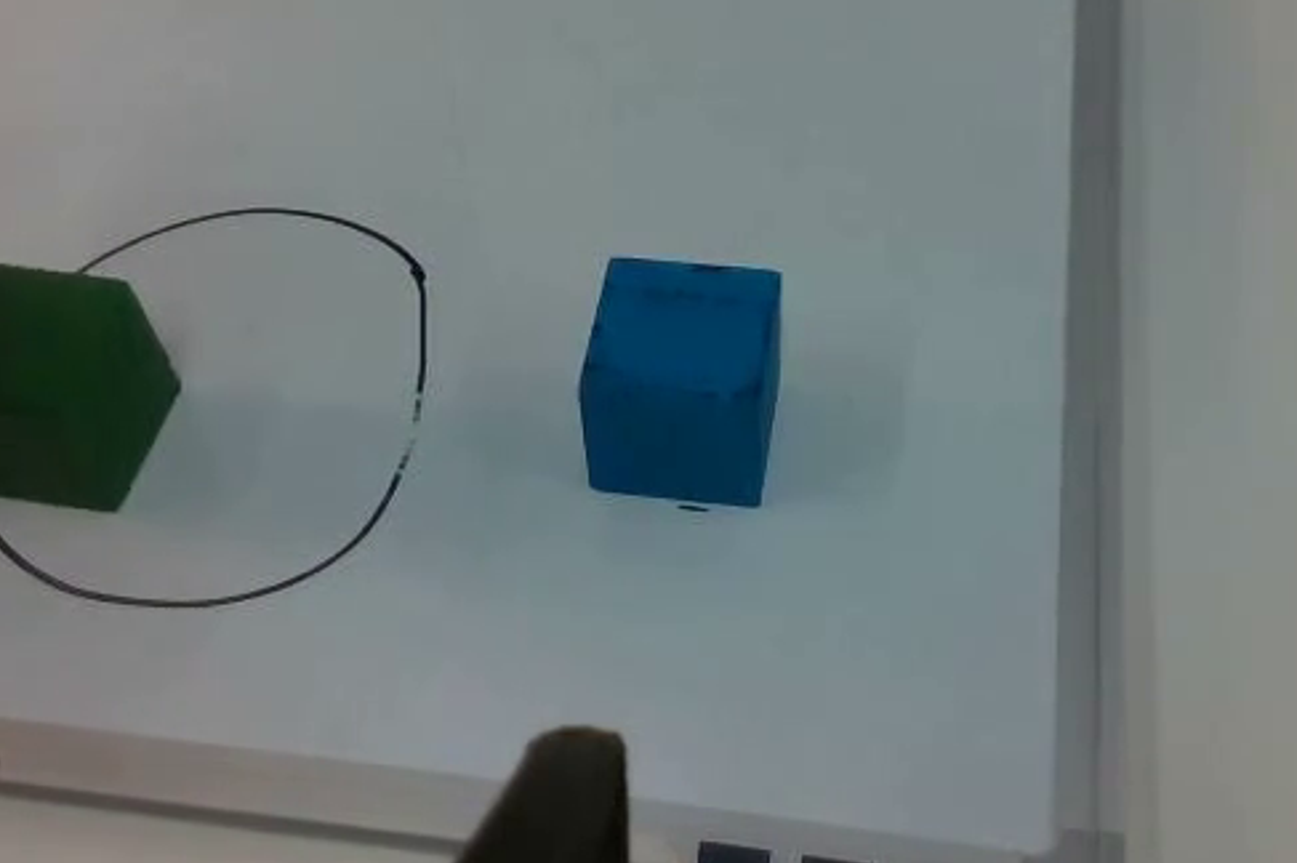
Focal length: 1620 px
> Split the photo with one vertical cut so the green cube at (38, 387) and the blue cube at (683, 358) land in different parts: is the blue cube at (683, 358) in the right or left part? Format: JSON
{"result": "right"}
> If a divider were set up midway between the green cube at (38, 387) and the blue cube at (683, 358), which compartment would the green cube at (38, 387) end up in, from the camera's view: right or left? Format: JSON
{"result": "left"}
